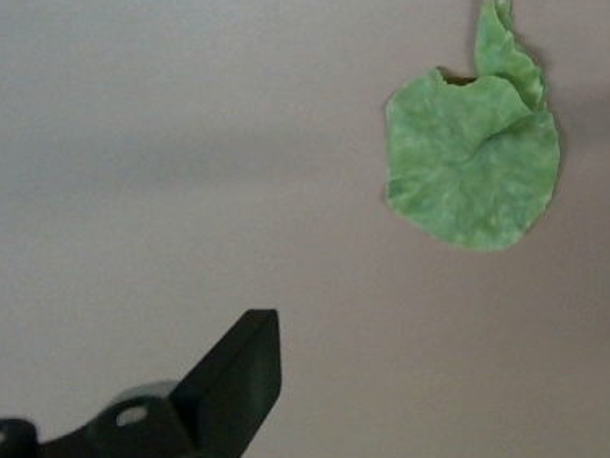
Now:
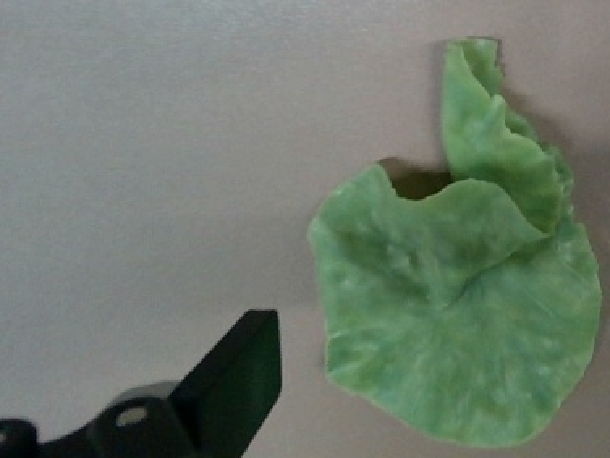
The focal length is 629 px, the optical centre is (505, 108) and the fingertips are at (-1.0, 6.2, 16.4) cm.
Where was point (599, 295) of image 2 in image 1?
[558, 157]
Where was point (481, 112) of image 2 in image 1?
[499, 40]
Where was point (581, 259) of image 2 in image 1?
[549, 134]
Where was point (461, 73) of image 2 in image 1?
[491, 16]
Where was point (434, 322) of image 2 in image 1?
[457, 171]
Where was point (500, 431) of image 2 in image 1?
[491, 241]
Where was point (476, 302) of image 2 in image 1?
[483, 159]
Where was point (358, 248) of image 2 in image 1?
[416, 120]
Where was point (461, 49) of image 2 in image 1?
[493, 3]
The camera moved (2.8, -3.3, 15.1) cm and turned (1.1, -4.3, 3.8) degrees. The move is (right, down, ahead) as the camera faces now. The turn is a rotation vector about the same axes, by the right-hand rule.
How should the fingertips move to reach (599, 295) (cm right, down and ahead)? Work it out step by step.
Match in image 1: (558, 157)
Lens distortion: small
Without the rotation = (558, 157) rotated by (-1.1, 4.3, -3.8) degrees = (610, 164)
Parallax in y = 164 - 295 = -131 px
Pixels from centre = 164 - 108 = 56 px
Depth = (focal length × move down - pixels from centre × move ahead) / parallax = (629 × (-3.3) - 56 × 15.1) / (-131) = (-2075.7 - 845.6) / (-131) = -2921.3 / (-131) = 22.3 cm
Right of the camera = (x - centre x) × depth / focal length = (599 - 505) × 22.3 / 629 = 3.3 cm
Down from the camera = (y - centre y) × depth / focal length = (295 - 108) × 22.3 / 629 = 6.6 cm
From the fingertips = (right, down, depth) - fingertips = (3.3, 6.6, 22.3) - (-1.0, 6.2, 16.4) = (4.3, 0.4, 5.9) cm
Would the fingertips close on that exact spot? no
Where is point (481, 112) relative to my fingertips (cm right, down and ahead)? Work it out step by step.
Match in image 1: (499, 40)
Lens distortion: small
Without the rotation = (499, 40) rotated by (-1.1, 4.3, -3.8) degrees = (542, 51)
Parallax in x = 542 - 481 = 61 px
Pixels from centre = 542 - 505 = 37 px
Depth = (focal length × move right - pixels from centre × move ahead) / parallax = (629 × 2.8 - 37 × 15.1) / 61 = (1761.2 - 558.7) / 61 = 1202.5 / 61 = 19.7 cm
Right of the camera = (x - centre x) × depth / focal length = (481 - 505) × 19.7 / 629 = -0.8 cm
Down from the camera = (y - centre y) × depth / focal length = (112 - 108) × 19.7 / 629 = 0.1 cm
From the fingertips = (right, down, depth) - fingertips = (-0.8, 0.1, 19.7) - (-1.0, 6.2, 16.4) = (0.2, -6.1, 3.3) cm
Would the fingertips close on that exact spot? no
